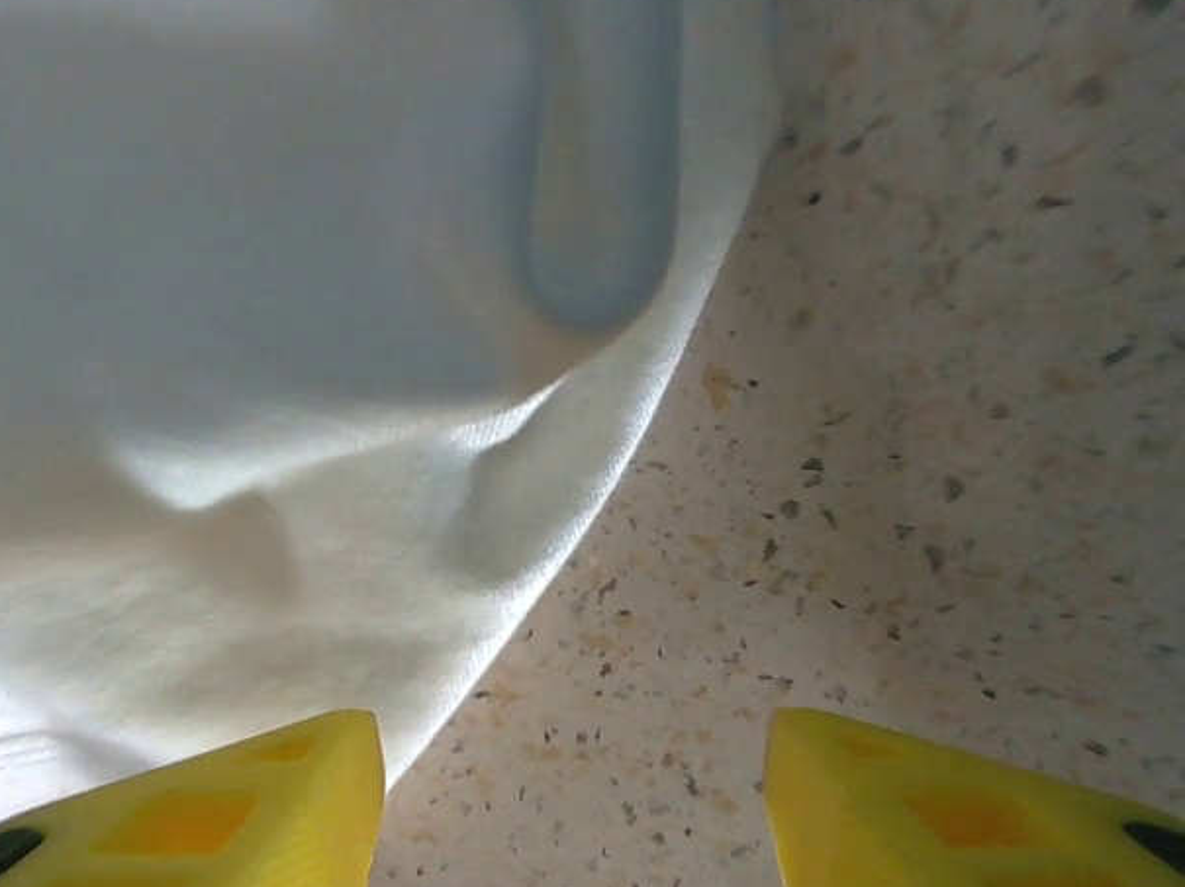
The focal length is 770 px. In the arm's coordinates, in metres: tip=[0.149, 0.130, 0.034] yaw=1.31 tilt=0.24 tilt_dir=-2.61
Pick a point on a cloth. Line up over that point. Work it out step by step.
Cloth: pixel (320, 284)
Where the gripper would land: (599, 644)
Offset right in the picture ≈ -0.038 m
Offset up in the picture ≈ 0.054 m
Picture right, in the arm's axes = (cos(yaw), sin(yaw)) = (cos(1.31), sin(1.31)) = (0.258, 0.966)
Picture up, in the arm's axes = (-sin(yaw), cos(yaw)) = (-0.966, 0.258)
Move = offset right · picture right + offset up · picture up = -0.038 · (0.258, 0.966) + 0.054 · (-0.966, 0.258) = (-0.062, -0.023) m
Goal = tip + move = (0.149, 0.130) + (-0.062, -0.023) = (0.087, 0.107) m
Distance to move = √((-0.062)² + (-0.023)²) = 0.066 m
Lined up before moving (within 0.02 m)? 0.066 ≥ 0.02, so no
